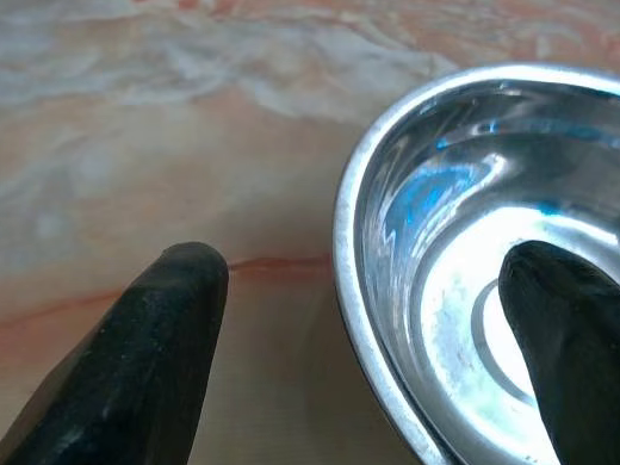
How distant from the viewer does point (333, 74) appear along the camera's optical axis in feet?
0.723

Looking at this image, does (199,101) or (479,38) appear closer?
(199,101)

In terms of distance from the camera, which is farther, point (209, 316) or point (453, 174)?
point (453, 174)

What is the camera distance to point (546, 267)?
0.086 m

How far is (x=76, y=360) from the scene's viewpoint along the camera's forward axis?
2.46 inches

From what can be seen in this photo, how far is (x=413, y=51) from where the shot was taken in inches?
9.32

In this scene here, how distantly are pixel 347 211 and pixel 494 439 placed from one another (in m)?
0.074

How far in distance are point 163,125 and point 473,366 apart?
144mm

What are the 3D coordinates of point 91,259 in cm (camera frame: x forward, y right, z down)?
(15.7, -6.9, 0.9)

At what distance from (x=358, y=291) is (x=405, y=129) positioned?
0.059 m

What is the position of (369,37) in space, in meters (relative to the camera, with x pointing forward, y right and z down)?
(0.240, 0.030, -0.097)

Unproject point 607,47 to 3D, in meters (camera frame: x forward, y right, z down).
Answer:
(0.258, 0.164, -0.103)

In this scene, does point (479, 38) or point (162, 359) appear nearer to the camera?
point (162, 359)

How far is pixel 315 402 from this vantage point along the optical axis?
0.439 ft

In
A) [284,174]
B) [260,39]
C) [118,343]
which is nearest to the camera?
[118,343]

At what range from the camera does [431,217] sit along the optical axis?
15.5 cm

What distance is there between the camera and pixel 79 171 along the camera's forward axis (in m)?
0.177

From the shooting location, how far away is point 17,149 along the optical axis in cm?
18.1

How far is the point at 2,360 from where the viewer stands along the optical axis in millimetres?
136

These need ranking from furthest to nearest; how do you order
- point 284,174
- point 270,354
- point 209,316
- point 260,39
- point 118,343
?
point 260,39, point 284,174, point 270,354, point 209,316, point 118,343

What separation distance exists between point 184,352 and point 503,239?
12.6cm

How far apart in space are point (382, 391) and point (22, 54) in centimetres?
21.2

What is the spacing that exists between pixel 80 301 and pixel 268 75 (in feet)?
0.405
